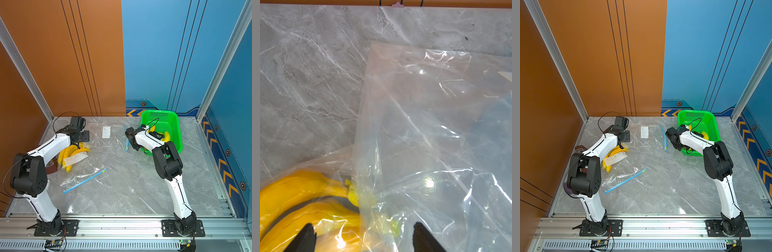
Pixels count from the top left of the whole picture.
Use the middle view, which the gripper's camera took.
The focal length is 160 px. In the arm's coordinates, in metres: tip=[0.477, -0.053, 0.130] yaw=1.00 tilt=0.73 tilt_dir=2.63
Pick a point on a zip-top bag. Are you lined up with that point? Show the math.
Zip-top bag: at (329, 159)
Going straight down, the gripper lands at: (369, 206)
Offset right in the image ≈ -0.054 m
Offset up in the image ≈ 0.057 m
Image right, in the arm's axes = (cos(yaw), sin(yaw)) = (cos(1.00), sin(1.00)) = (0.540, 0.841)
Image up, in the arm's axes = (-sin(yaw), cos(yaw)) = (-0.841, 0.540)
Move = offset right * image right + offset up * image up = -0.054 * (0.540, 0.841) + 0.057 * (-0.841, 0.540) = (-0.077, -0.015) m
Target = tip + move = (0.477, -0.053) + (-0.077, -0.015) = (0.400, -0.068) m
Distance to move = sqrt((-0.077)^2 + (-0.015)^2) = 0.078 m
Lined up (within 0.02 m)? 0.078 >= 0.02, so no
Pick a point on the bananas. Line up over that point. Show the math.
Bananas: at (278, 198)
Going straight down, the gripper lands at: (369, 206)
Offset right in the image ≈ -0.088 m
Offset up in the image ≈ 0.013 m
Image right, in the arm's axes = (cos(yaw), sin(yaw)) = (cos(1.00), sin(1.00)) = (0.540, 0.841)
Image up, in the arm's axes = (-sin(yaw), cos(yaw)) = (-0.841, 0.540)
Move = offset right * image right + offset up * image up = -0.088 * (0.540, 0.841) + 0.013 * (-0.841, 0.540) = (-0.058, -0.067) m
Target = tip + move = (0.477, -0.053) + (-0.058, -0.067) = (0.419, -0.120) m
Distance to move = sqrt((-0.058)^2 + (-0.067)^2) = 0.089 m
Lined up before moving (within 0.02 m)? 0.089 >= 0.02, so no
